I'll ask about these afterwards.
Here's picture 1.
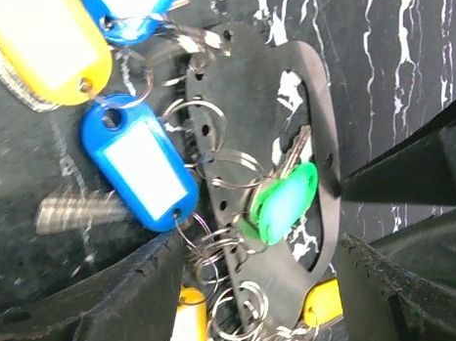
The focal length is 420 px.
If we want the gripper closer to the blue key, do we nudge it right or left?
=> left
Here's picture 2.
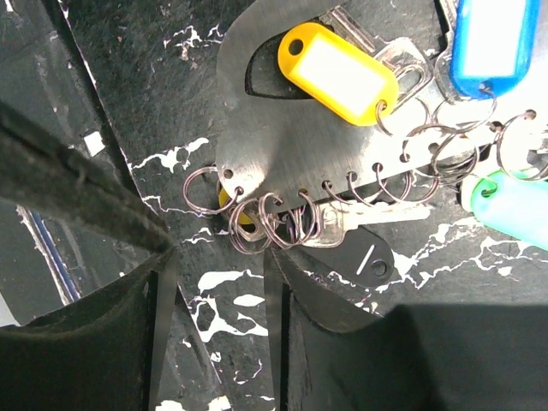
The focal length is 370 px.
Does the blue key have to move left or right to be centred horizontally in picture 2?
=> left
